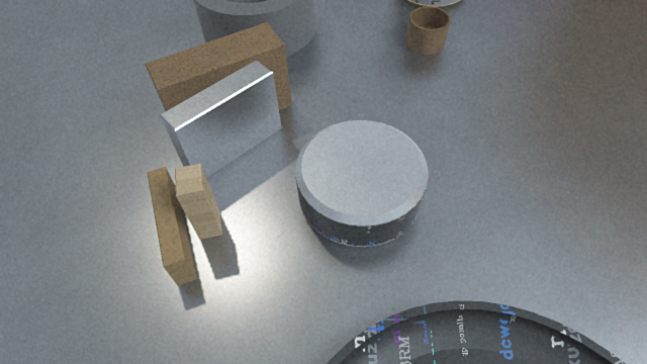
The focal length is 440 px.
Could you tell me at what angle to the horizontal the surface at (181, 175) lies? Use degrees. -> About 2°
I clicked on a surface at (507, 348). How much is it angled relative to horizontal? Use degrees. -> About 17°
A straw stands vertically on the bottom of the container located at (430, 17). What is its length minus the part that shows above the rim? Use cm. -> About 2cm
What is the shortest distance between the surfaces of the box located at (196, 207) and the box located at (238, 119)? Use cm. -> About 3cm
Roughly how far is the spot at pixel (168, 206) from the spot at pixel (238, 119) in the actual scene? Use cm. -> About 8cm
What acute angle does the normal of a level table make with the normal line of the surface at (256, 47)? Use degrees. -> About 1°
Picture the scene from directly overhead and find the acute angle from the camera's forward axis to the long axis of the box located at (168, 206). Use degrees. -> About 18°
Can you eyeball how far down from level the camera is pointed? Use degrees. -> About 54°
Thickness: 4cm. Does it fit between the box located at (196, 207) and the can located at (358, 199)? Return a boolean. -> True
